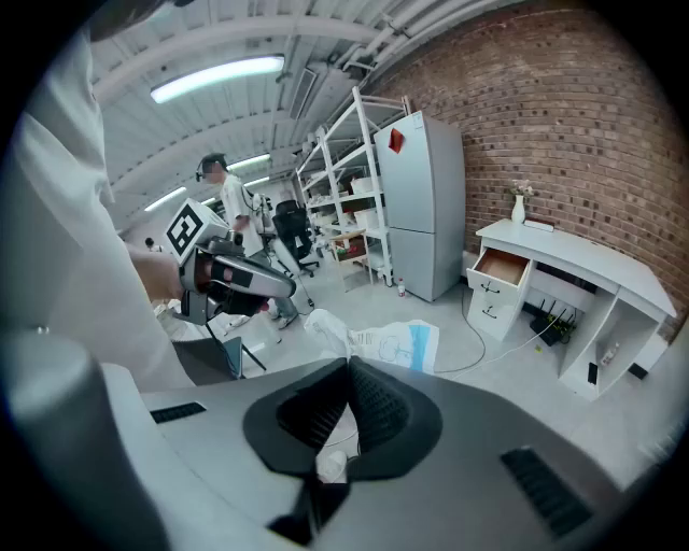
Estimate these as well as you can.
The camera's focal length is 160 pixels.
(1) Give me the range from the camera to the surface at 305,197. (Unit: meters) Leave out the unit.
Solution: 4.118
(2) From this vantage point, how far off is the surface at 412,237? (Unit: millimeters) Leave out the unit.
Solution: 1413
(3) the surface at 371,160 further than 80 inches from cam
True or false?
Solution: False
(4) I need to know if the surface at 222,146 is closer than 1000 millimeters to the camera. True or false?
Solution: False
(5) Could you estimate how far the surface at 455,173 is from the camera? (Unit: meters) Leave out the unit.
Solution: 1.132
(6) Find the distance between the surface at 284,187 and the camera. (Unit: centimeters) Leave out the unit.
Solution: 509.9
